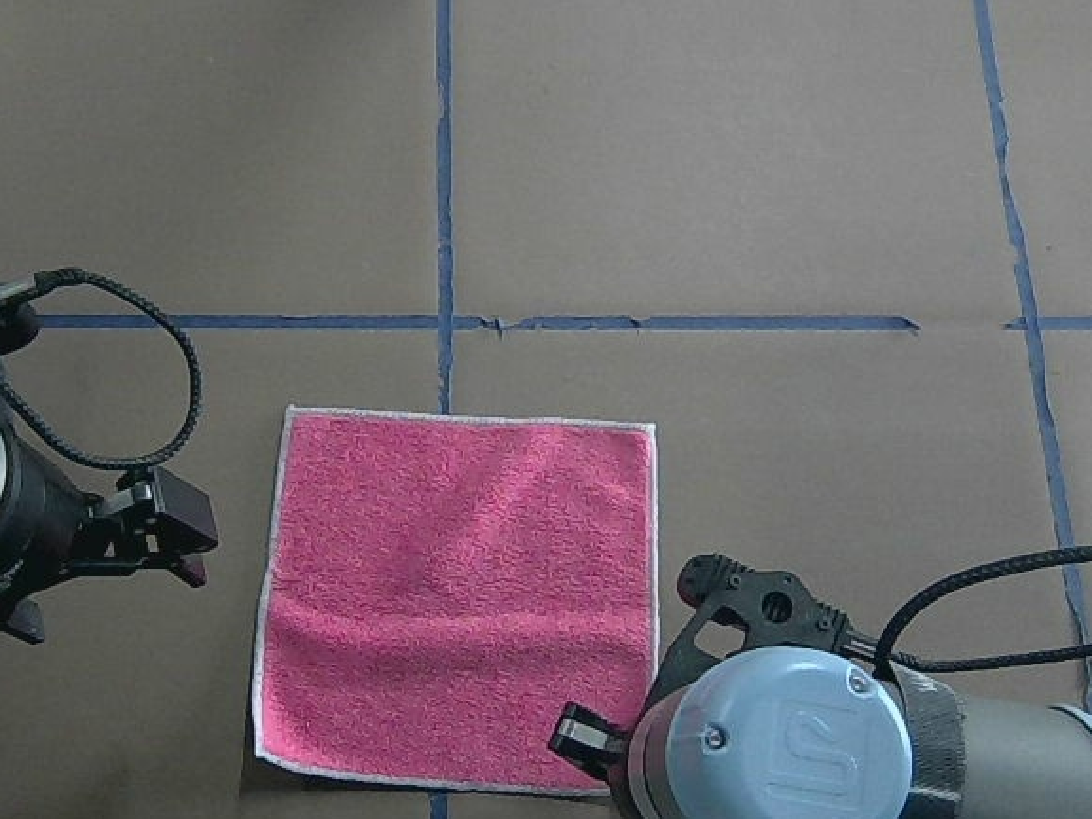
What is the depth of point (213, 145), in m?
0.945
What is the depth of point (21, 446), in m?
0.553
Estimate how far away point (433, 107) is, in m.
0.961
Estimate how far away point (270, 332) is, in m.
0.894
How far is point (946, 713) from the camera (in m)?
0.484
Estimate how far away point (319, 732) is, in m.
0.794
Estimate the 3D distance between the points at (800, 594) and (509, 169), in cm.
44.1
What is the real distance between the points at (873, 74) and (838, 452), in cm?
30.5
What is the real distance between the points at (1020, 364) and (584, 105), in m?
0.355
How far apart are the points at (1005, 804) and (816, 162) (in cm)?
58.8
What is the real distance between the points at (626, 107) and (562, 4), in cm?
9.9
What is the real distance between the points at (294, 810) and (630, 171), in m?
0.492
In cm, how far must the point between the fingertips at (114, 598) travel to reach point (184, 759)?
14.3
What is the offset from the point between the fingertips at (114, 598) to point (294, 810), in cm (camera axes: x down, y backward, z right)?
13.4, -9.0, 8.2
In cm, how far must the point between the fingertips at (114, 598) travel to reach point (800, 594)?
35.0
